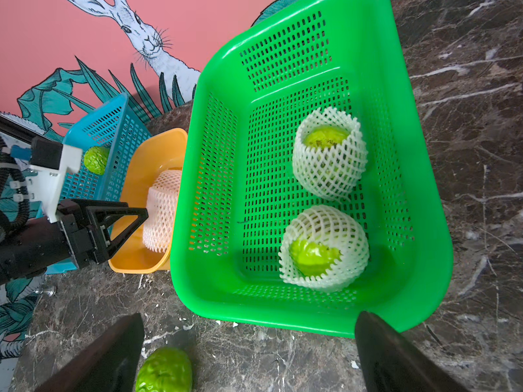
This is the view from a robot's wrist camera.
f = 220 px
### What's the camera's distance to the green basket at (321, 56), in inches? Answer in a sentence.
The estimated depth of the green basket at (321, 56) from the camera is 13.3 in.

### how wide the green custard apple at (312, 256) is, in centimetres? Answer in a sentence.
The span of the green custard apple at (312, 256) from edge to edge is 3.8 cm.

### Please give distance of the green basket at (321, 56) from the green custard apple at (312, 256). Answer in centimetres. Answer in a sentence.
A straight line from the green basket at (321, 56) to the green custard apple at (312, 256) would be 29.8 cm long.

